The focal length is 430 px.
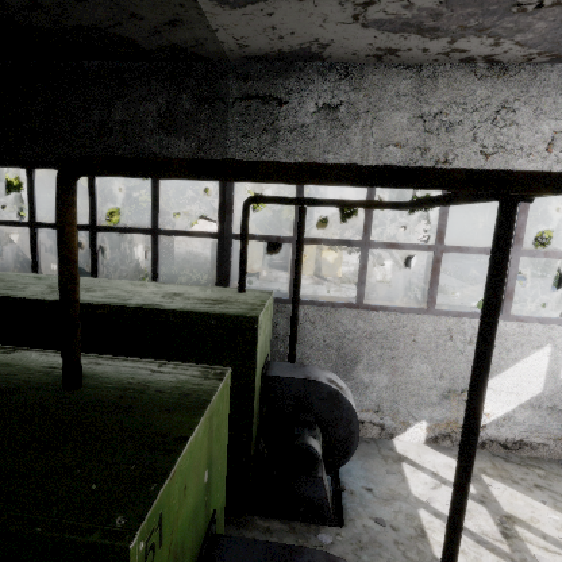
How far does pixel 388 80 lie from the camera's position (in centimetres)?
778

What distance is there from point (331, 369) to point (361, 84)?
5208 mm

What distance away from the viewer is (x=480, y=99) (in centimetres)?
772

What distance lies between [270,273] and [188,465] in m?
28.8

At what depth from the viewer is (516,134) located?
7.75 meters

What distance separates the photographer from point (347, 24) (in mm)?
6310

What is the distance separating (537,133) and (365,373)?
200 inches

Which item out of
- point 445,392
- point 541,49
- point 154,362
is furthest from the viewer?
point 445,392

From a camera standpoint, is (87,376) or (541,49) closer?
(87,376)

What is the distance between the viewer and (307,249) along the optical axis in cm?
3090

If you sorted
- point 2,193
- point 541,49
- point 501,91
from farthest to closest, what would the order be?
point 2,193, point 501,91, point 541,49

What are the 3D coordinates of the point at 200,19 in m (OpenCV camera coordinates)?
(-1.16, -3.65, 6.24)

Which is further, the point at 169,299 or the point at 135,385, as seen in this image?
the point at 169,299

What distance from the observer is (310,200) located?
6792 millimetres

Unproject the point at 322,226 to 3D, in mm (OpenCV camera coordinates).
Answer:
(2743, -3689, 30613)

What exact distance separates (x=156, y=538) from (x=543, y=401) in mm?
8543

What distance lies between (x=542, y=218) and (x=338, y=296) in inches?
527

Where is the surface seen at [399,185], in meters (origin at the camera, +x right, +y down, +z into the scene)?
(0.66, -0.53, 2.54)

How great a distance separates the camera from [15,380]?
9.69ft

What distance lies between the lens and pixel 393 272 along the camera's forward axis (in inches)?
1209

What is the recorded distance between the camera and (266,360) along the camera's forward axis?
6.75 metres

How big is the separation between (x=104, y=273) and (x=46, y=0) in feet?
58.7

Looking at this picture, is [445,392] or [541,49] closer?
[541,49]
